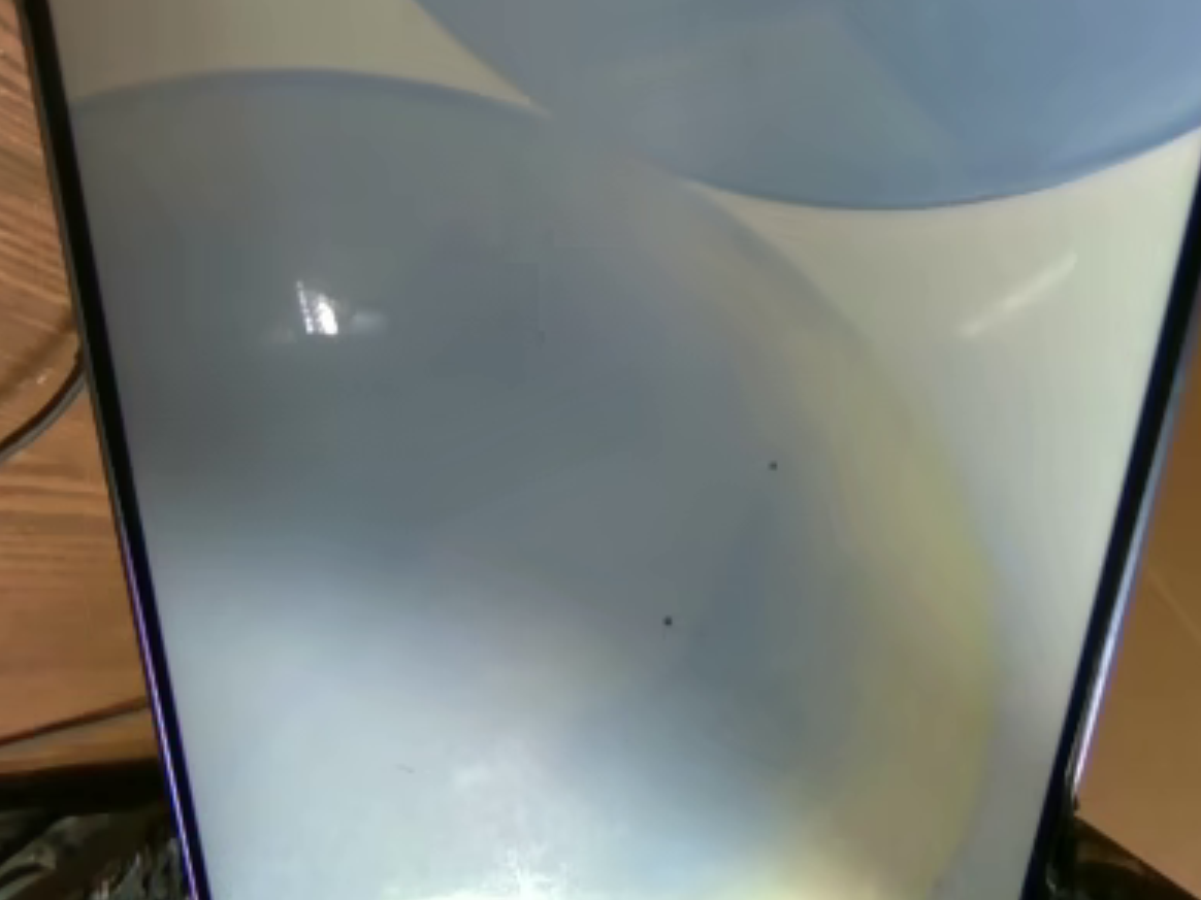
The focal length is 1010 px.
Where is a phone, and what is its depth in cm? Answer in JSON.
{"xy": [639, 267], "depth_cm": 6.8}
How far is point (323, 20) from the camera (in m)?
0.062
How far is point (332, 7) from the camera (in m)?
0.062
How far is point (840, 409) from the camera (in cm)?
7.1
